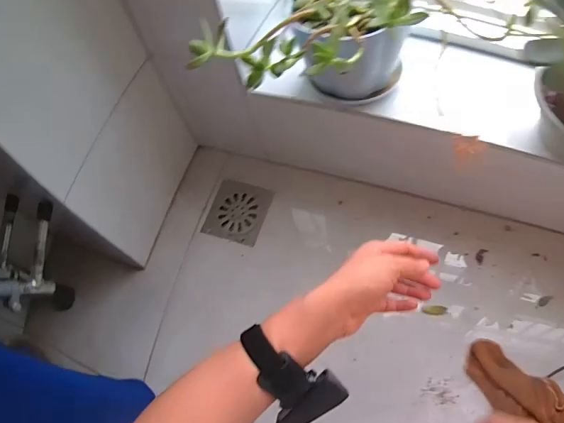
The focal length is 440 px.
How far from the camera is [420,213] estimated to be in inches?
26.00

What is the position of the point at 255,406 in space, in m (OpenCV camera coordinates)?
(-0.029, 0.154, 0.332)

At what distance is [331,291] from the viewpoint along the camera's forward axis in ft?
1.173

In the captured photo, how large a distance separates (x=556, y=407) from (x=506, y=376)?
0.086m

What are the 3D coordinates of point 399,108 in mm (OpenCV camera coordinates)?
(157, -143, 575)

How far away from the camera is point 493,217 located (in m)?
0.625

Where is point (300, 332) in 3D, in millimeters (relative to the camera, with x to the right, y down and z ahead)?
(12, 97, 346)

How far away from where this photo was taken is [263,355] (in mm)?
342

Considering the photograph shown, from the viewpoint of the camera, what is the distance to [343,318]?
1.201 ft

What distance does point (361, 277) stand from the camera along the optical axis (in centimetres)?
37.0

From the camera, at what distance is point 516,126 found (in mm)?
540

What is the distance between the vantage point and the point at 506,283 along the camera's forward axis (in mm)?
597

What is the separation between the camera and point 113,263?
2.395 ft
